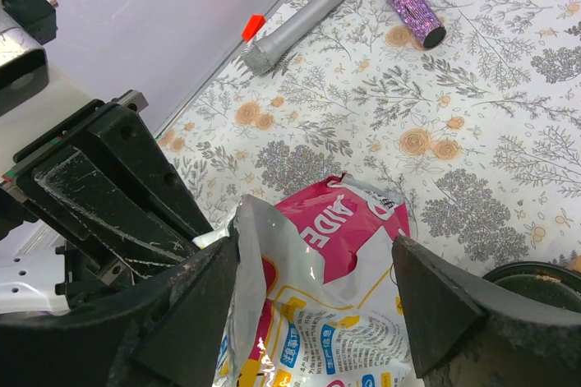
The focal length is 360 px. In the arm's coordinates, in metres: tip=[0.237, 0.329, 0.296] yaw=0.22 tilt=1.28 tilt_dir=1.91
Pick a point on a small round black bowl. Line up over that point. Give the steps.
Small round black bowl: pixel (555, 287)
Where the gripper would land: (407, 306)
Offset right in the picture: about 0.144 m
Offset up in the picture: about 0.011 m
Picture right, in the arm's axes = (cos(yaw), sin(yaw)) = (cos(0.22), sin(0.22)) = (0.976, 0.218)
Picture up, in the arm's axes = (-sin(yaw), cos(yaw)) = (-0.218, 0.976)
Move = offset right * picture right + offset up * picture up = 0.144 * (0.976, 0.218) + 0.011 * (-0.218, 0.976) = (0.138, 0.042) m
New position = tip + move = (0.237, 0.329) + (0.138, 0.042) = (0.375, 0.371) m
Distance to move = sqrt(0.138^2 + 0.042^2) = 0.144 m
Lined up to begin with (within 0.02 m)? 0.144 >= 0.02, so no
